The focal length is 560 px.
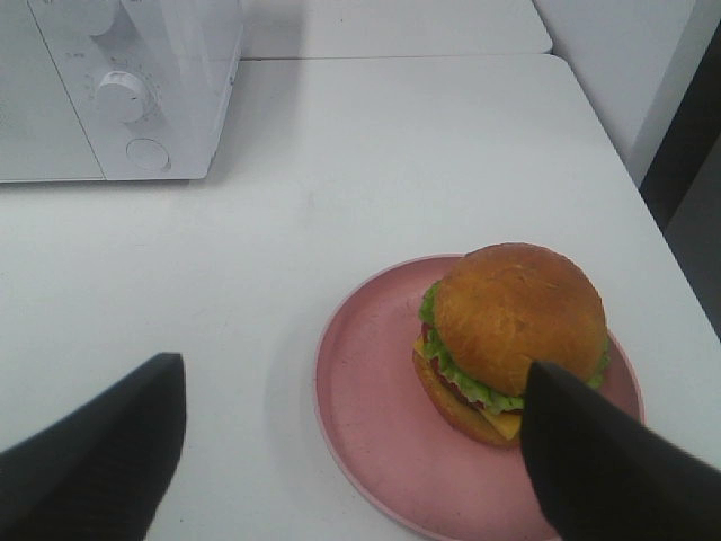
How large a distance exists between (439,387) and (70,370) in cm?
26.4

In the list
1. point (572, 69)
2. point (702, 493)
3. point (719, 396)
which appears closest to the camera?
point (702, 493)

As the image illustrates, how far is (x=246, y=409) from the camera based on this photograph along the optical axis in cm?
38.3

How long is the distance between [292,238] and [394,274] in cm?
11.0

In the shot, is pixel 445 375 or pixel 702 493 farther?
pixel 445 375

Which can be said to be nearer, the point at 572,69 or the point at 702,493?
the point at 702,493

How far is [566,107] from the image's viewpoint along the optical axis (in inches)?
24.43

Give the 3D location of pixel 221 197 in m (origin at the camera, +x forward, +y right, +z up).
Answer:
(0.529, -0.131, 0.049)

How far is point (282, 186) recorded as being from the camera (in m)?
0.54

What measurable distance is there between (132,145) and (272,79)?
0.23 meters

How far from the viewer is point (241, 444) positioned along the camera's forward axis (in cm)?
36.7

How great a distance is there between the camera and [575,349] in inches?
12.19

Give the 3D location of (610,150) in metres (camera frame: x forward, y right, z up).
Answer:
(0.568, 0.249, 0.099)

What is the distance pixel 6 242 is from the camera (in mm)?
495

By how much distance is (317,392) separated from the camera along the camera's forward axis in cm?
36.4

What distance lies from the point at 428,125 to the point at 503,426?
1.186ft

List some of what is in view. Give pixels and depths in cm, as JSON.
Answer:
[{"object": "burger", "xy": [512, 338], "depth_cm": 30.8}, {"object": "tabletop", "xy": [373, 158], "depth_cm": 56.5}, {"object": "pink plate", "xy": [366, 396], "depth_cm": 38.0}]

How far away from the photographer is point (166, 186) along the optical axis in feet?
1.78
